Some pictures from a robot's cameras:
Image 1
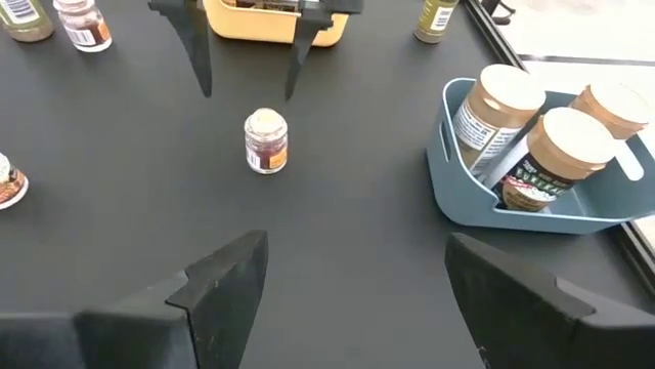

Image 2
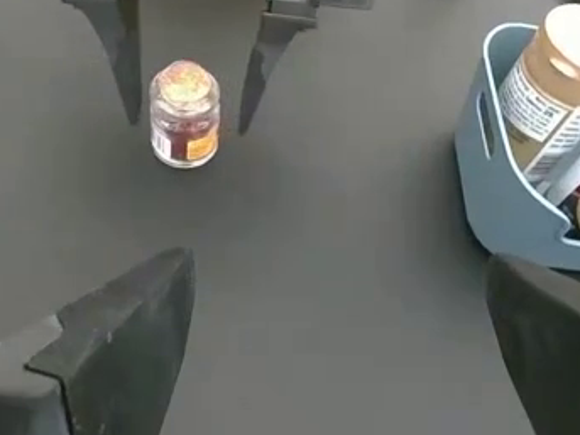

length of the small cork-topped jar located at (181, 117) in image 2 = 6 centimetres.
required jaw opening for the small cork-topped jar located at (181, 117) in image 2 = 4 centimetres.
